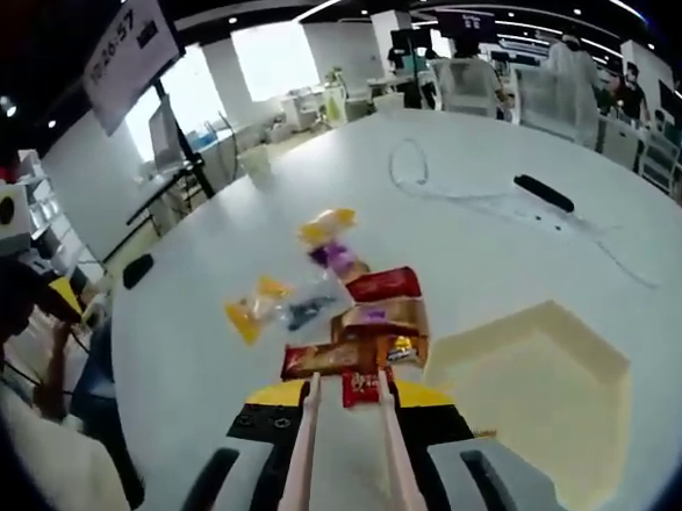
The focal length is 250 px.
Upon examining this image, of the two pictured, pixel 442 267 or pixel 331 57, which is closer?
pixel 442 267

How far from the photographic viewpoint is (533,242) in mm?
237

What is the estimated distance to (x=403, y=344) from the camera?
19.0 cm

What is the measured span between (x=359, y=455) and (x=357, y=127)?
85.5 cm

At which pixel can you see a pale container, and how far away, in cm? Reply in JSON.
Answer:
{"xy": [544, 387], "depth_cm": 12.3}

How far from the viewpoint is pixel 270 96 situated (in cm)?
391.4

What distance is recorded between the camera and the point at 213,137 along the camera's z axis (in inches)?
75.64

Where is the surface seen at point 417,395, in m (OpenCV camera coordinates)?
(0.031, 0.057, 0.085)

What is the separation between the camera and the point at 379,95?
3117 millimetres

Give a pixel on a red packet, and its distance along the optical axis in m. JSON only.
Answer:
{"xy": [367, 386], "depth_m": 0.168}

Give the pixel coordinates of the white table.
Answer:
(579,166)

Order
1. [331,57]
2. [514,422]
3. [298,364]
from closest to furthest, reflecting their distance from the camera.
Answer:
[514,422]
[298,364]
[331,57]

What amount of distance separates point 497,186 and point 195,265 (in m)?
0.527

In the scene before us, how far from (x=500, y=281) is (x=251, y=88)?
5.031 meters

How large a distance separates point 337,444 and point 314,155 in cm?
62.9

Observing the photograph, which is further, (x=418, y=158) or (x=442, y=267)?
(x=418, y=158)

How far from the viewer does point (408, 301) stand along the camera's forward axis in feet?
0.703

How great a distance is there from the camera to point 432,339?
19.3 centimetres

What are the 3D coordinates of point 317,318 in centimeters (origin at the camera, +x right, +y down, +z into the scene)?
(-2.2, 6.0, 22.7)

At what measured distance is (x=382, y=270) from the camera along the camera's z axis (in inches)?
10.51
